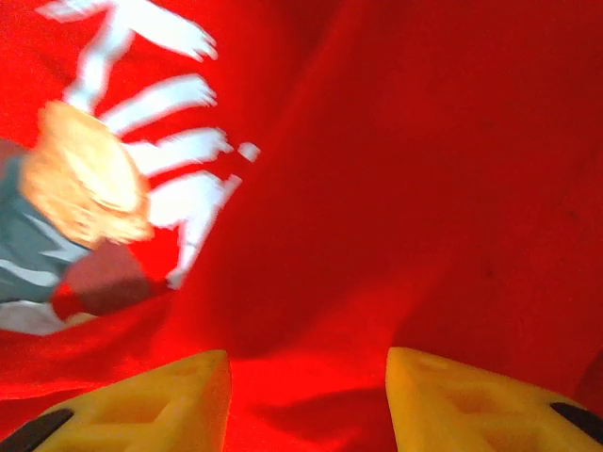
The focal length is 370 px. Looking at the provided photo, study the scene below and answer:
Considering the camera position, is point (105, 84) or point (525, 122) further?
point (105, 84)

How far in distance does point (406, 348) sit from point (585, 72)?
74mm

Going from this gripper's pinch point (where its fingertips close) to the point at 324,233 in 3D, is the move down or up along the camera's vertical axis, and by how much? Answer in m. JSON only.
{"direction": "up", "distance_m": 0.034}

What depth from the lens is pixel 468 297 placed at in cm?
9.4

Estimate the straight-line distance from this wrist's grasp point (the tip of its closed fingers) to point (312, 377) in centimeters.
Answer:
1.6

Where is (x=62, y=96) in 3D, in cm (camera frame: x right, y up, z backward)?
(-8.8, 4.7, -13.3)

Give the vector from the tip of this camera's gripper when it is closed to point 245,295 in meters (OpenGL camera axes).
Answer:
(-0.018, 0.015, -0.014)

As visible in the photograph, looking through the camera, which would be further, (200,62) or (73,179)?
(73,179)

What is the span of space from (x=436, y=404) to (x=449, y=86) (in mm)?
70

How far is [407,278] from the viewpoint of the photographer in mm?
96

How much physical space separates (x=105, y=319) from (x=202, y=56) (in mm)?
107

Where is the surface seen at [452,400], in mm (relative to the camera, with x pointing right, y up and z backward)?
(28, -33, -69)

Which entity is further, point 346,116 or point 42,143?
point 42,143

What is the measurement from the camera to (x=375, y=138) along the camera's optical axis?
0.308 feet

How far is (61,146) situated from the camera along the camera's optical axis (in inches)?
5.66

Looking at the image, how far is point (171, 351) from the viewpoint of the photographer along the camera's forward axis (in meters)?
0.118

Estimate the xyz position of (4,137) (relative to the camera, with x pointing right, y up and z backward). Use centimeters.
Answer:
(-13.1, 3.9, -15.9)

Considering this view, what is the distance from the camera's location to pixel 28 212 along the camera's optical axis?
16.1cm

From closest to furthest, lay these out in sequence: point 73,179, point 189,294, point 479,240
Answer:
point 479,240 < point 189,294 < point 73,179

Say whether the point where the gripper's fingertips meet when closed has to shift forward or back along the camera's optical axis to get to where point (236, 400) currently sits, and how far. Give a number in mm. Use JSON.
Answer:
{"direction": "forward", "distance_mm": 20}

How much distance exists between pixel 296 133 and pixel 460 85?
4.2 centimetres

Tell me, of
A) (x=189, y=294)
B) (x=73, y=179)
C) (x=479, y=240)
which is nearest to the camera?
(x=479, y=240)

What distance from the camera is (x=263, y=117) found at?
10.8 centimetres

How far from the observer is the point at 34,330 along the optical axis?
17.8 cm

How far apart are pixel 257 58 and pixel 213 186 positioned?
0.041 metres

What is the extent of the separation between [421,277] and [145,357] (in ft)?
0.336

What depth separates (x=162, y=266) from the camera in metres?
0.138
